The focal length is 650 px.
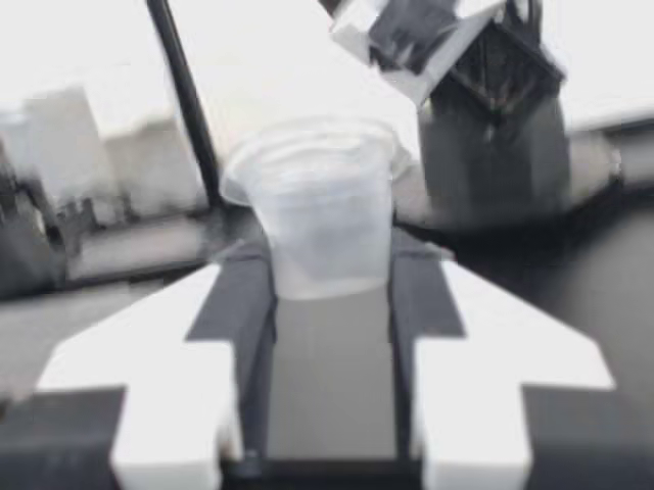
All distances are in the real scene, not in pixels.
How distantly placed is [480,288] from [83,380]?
0.163ft

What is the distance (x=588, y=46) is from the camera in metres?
0.749

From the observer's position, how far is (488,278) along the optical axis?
476 millimetres

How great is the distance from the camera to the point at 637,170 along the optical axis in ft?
1.917

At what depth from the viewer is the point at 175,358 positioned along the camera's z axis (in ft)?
0.228

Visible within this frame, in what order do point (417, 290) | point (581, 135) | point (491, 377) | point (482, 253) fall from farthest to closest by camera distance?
point (581, 135) > point (482, 253) > point (417, 290) > point (491, 377)

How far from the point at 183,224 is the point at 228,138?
0.119m

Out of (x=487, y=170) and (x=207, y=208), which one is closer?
(x=487, y=170)

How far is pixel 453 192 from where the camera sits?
0.566 m

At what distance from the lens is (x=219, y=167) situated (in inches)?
31.37

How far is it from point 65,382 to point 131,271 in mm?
642

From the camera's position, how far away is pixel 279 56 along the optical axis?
0.763m

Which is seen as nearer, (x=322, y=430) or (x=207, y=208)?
(x=322, y=430)

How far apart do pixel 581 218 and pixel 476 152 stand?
0.098 m

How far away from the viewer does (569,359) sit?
0.222ft

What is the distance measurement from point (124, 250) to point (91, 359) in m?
0.718

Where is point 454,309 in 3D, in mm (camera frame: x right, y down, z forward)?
(16, 7, 80)

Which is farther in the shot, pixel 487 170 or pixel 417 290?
pixel 487 170

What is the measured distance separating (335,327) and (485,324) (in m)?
0.395

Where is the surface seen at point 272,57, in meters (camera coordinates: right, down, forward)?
(-0.061, -0.231, 0.763)

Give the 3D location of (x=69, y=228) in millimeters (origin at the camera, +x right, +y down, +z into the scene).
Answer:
(-300, -31, 769)

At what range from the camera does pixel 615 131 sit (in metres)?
0.691

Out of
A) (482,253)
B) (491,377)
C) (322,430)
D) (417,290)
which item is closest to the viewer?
(491,377)
